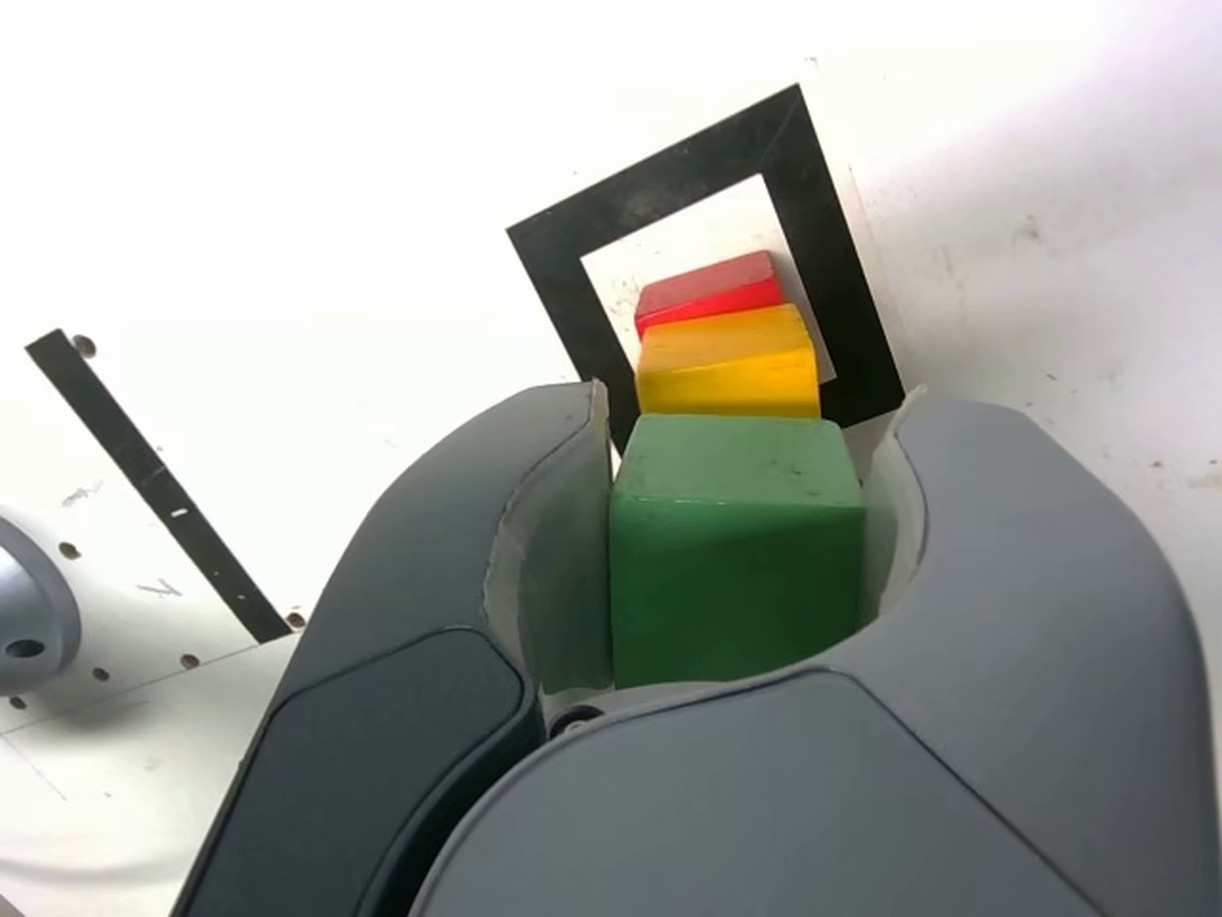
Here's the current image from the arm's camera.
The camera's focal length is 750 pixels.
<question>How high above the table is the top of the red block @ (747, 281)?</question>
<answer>~0.040 m.</answer>
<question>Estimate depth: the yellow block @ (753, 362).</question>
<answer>~0.167 m.</answer>
